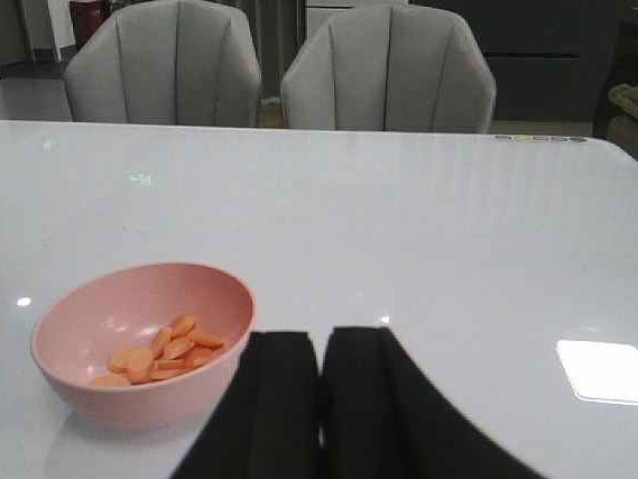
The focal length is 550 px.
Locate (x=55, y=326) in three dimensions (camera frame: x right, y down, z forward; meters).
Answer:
(-0.163, 0.054, 0.342)

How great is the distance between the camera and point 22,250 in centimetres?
54.5

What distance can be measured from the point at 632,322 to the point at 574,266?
0.083 metres

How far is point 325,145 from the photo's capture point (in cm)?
81.9

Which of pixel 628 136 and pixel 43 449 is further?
pixel 628 136

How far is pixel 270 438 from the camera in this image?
0.082 m

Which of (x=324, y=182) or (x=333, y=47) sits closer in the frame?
(x=324, y=182)

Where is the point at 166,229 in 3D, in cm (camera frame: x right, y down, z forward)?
(-16.1, -1.1, 58.0)

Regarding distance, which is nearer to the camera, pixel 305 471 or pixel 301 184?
pixel 305 471

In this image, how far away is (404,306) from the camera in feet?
1.473

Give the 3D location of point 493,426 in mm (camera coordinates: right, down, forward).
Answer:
(106, 113, 339)

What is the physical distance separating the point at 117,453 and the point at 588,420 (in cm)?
28.2

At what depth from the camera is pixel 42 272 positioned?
509 mm

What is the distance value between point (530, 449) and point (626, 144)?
1119mm

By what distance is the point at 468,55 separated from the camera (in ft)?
3.537

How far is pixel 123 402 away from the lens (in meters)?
0.294

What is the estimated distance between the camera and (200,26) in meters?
1.180

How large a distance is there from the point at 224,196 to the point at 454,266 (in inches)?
11.51

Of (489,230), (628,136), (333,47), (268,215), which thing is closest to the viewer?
(489,230)

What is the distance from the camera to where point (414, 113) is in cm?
115.4

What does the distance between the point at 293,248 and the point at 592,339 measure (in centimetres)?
26.9

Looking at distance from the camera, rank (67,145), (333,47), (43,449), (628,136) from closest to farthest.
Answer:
(43,449)
(67,145)
(333,47)
(628,136)

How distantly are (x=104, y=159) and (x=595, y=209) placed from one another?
2.093ft
